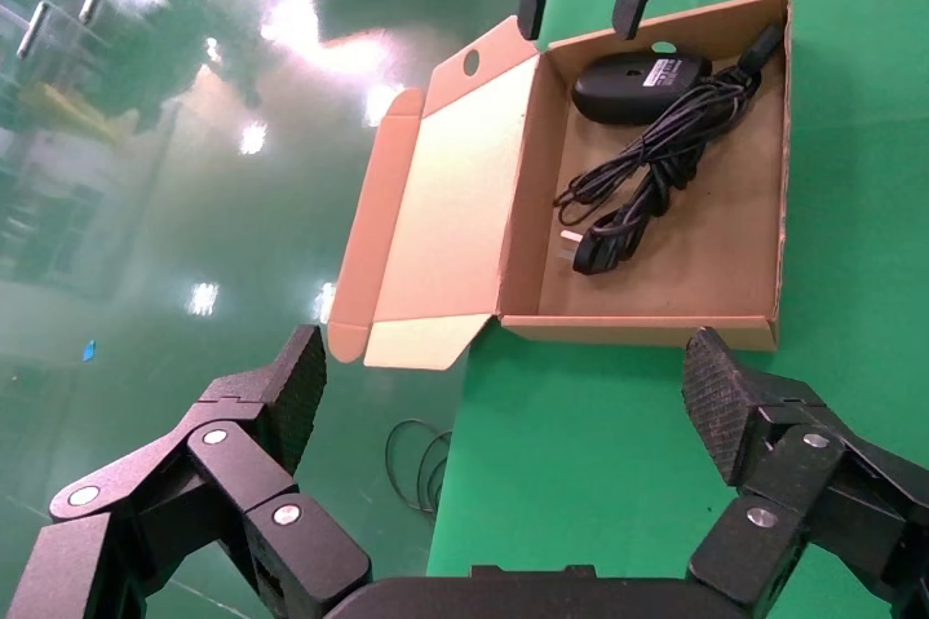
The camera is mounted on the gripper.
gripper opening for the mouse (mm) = 57
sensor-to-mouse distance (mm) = 415
